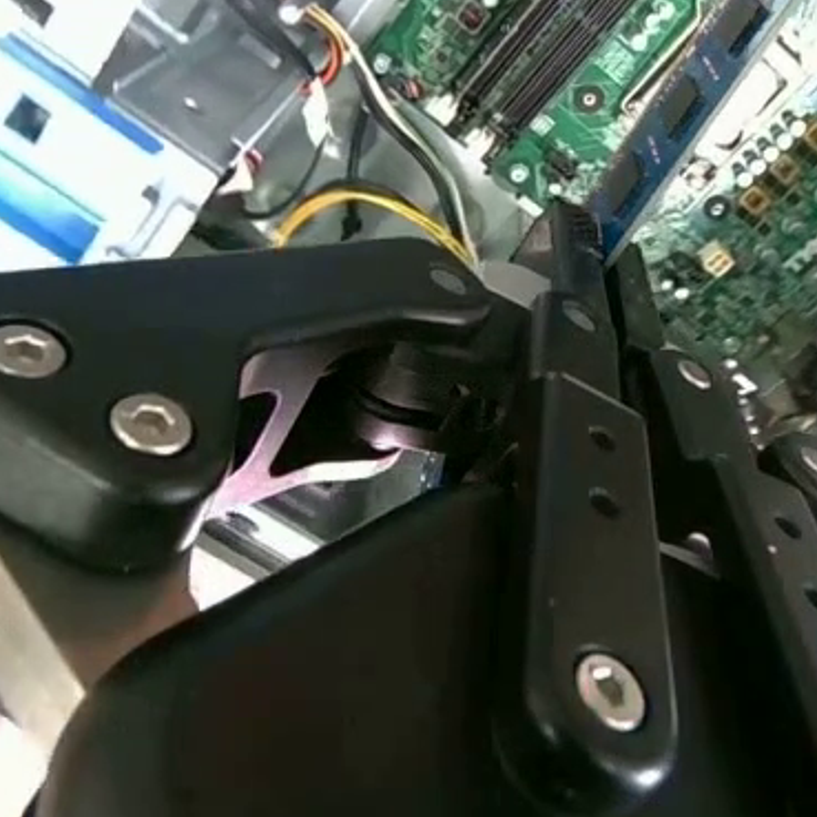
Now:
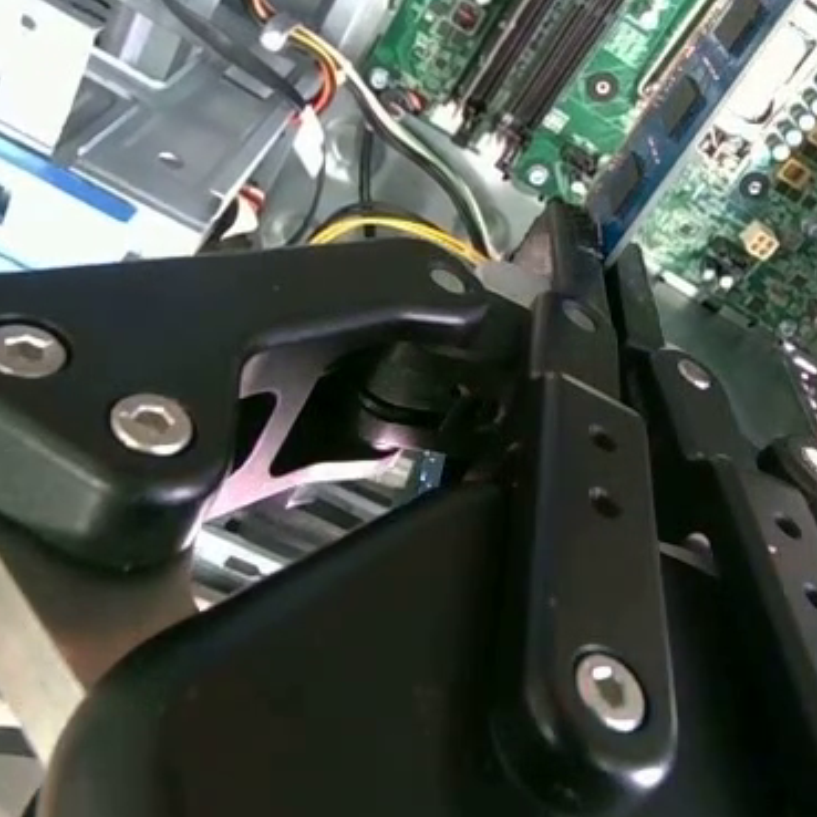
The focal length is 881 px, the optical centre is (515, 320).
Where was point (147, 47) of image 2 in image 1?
[164, 3]
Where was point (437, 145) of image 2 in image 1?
[428, 133]
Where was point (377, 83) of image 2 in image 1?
[379, 67]
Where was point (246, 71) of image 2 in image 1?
[260, 40]
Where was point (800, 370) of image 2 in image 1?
[737, 386]
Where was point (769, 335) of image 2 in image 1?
[714, 350]
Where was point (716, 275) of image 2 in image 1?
[672, 287]
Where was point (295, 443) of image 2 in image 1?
on the gripper
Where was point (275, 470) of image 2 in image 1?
on the gripper
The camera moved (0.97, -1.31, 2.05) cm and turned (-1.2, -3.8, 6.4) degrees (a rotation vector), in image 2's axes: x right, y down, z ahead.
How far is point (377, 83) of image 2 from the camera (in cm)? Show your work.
Same point in image 1: (379, 67)
Lens distortion: small
Without the rotation = (379, 67) rotated by (1.2, 3.8, -6.4) degrees = (409, 63)
Shift in x = 409 − 377 = 32 px
Pixels from centre = 409 − 515 = -106 px
Depth = (focal length × move right − pixels from centre × move ahead) ÷ shift = (881 × 0.97 − (-106) × 2.05) ÷ 32 = (854.57 − (-217.3)) ÷ 32 = 1071.87 ÷ 32 = 33.5 cm
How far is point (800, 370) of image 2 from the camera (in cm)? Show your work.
Same point in image 1: (737, 386)
Lens distortion: small
Without the rotation = (737, 386) rotated by (1.2, 3.8, -6.4) degrees = (805, 340)
Shift in y = 340 − 370 = -30 px
Pixels from centre = 340 − 320 = 20 px
Depth = (focal length × move down − pixels from centre × move ahead) ÷ shift = (881 × (-1.31) − 20 × 2.05) ÷ (-30) = (-1154.11 − 41) ÷ (-30) = -1195.11 ÷ (-30) = 39.8 cm
